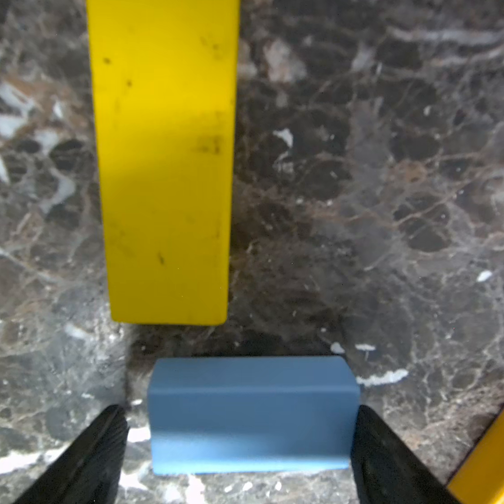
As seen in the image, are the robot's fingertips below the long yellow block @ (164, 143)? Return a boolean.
True.
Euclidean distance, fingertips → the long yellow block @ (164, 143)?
Around 78 mm to the long yellow block @ (164, 143).
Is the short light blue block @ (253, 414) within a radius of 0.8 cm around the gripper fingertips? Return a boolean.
false
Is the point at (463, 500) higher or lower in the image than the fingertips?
The point at (463, 500) is lower in the image.
